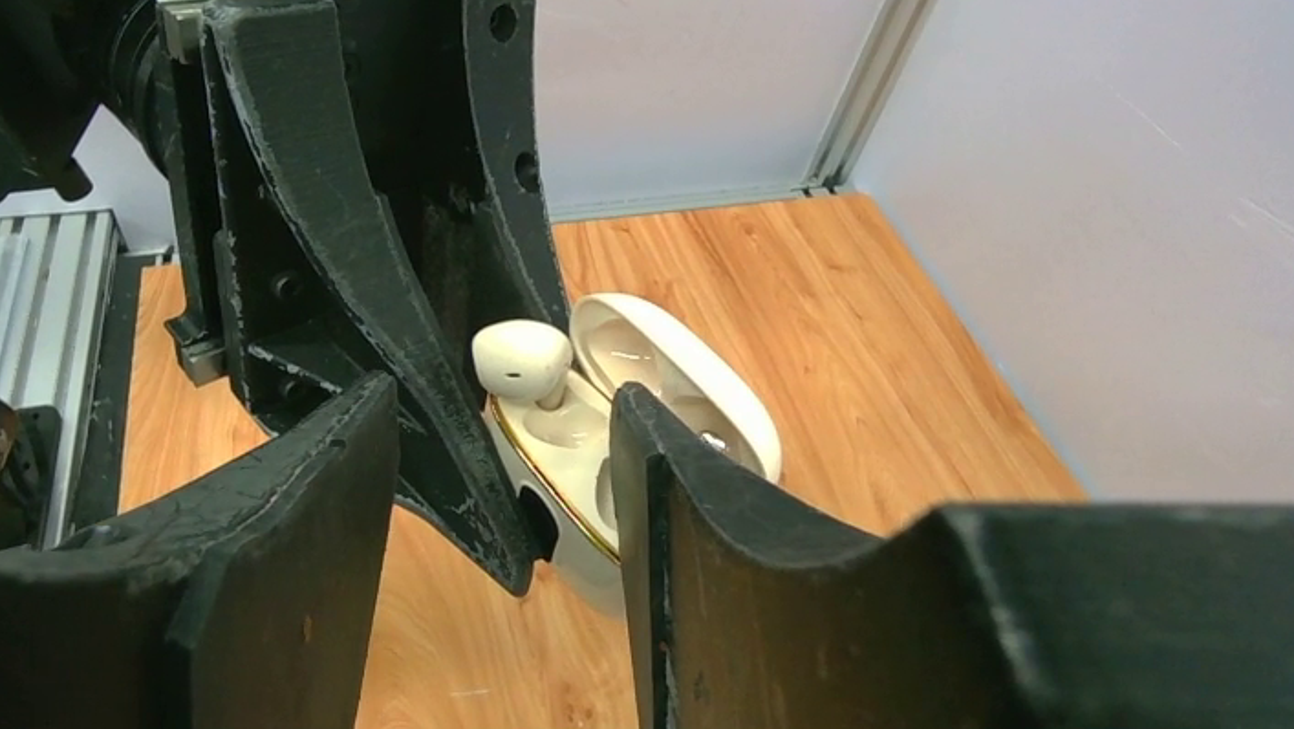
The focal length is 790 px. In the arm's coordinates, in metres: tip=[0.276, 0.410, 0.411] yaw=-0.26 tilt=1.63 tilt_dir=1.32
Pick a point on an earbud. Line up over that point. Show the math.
Earbud: pixel (522, 356)
Spot straight below the gripper: (502, 392)
Error right in the image ≈ 0.002 m
Error up in the image ≈ 0.003 m
Image right, in the arm's axes = (cos(yaw), sin(yaw)) = (cos(-0.26), sin(-0.26)) = (0.966, -0.257)
Image up, in the arm's axes = (-sin(yaw), cos(yaw)) = (0.257, 0.966)
Move = error right × image right + error up × image up = 0.002 × (0.966, -0.257) + 0.003 × (0.257, 0.966) = (0.003, 0.002) m
Goal = tip + move = (0.276, 0.410) + (0.003, 0.002) = (0.279, 0.412) m
Distance to move = √(0.003² + 0.002²) = 0.004 m
Lined up before the move (within 0.02 m)? 0.004 < 0.02, so yes
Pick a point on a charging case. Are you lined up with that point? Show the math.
Charging case: pixel (636, 347)
Spot straight below the gripper: (502, 392)
Error right in the image ≈ 0.025 m
Error up in the image ≈ 0.008 m
Image right, in the arm's axes = (cos(yaw), sin(yaw)) = (cos(-0.26), sin(-0.26)) = (0.966, -0.257)
Image up, in the arm's axes = (-sin(yaw), cos(yaw)) = (0.257, 0.966)
Move = error right × image right + error up × image up = 0.025 × (0.966, -0.257) + 0.008 × (0.257, 0.966) = (0.026, 0.001) m
Goal = tip + move = (0.276, 0.410) + (0.026, 0.001) = (0.302, 0.411) m
Distance to move = √(0.026² + 0.001²) = 0.026 m
Lined up (within 0.02 m)? 0.026 ≥ 0.02, so no
